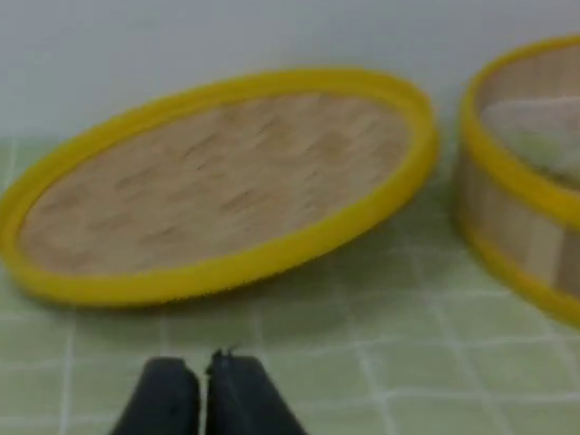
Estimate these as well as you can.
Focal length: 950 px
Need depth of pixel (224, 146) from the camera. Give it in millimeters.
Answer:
approximately 601 mm
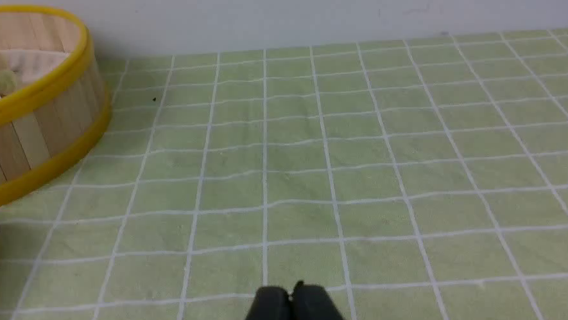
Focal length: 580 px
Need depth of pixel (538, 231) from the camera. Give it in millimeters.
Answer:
approximately 353 mm
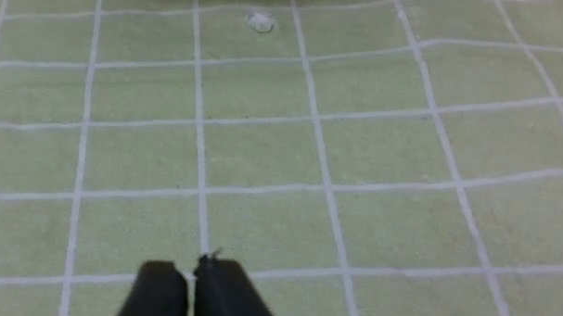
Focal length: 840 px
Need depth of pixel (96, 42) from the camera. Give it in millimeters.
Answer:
approximately 376 mm
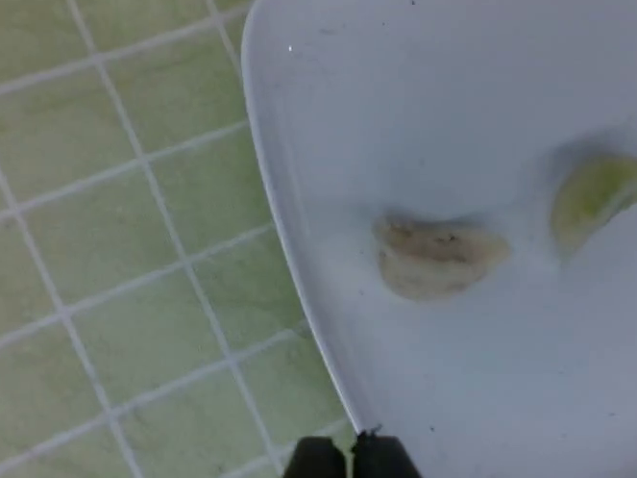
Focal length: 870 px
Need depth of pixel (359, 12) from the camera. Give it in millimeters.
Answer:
approximately 338 mm
